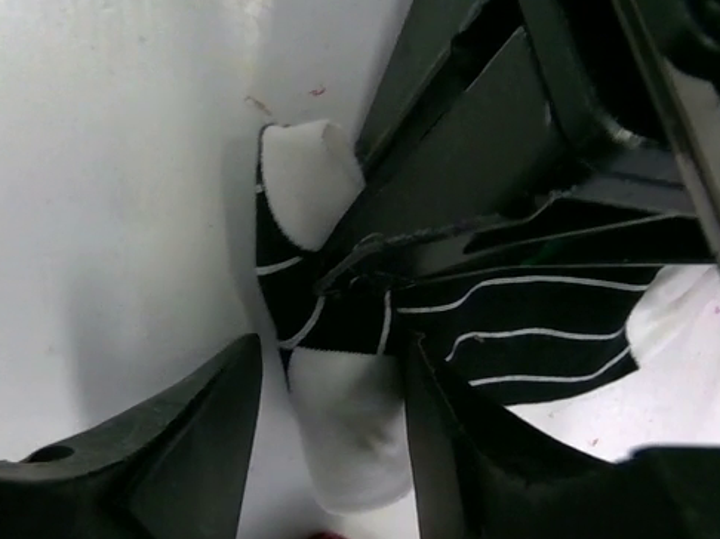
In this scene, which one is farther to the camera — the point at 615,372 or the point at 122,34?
the point at 615,372

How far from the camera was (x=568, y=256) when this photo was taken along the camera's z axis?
0.121 metres

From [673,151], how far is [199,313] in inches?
4.46

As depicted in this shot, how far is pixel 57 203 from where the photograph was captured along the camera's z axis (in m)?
0.124

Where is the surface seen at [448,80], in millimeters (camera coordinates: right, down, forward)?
(14, -30, 92)

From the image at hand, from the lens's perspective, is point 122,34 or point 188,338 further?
point 188,338

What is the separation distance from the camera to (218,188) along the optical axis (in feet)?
0.447

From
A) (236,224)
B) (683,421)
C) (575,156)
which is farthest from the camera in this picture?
(683,421)

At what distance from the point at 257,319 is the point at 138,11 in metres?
0.075

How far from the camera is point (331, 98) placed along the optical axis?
0.140 meters

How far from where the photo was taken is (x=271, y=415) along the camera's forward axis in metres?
0.160

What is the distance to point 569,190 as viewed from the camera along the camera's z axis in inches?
2.67

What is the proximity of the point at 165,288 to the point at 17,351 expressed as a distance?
0.116 feet

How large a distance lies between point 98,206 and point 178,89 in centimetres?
3.1

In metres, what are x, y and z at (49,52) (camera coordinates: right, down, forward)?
(-0.062, -0.044, 0.116)

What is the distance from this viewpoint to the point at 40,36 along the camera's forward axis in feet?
0.375

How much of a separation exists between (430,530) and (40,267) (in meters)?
0.098

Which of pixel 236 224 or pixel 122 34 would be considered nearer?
pixel 122 34

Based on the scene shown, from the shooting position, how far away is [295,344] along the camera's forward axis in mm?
138

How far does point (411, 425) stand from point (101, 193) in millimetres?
85

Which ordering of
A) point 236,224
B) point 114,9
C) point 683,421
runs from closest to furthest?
point 114,9 → point 236,224 → point 683,421

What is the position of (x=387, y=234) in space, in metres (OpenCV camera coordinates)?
(0.005, -0.006, 0.105)

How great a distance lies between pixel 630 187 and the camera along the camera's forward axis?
6.7 cm
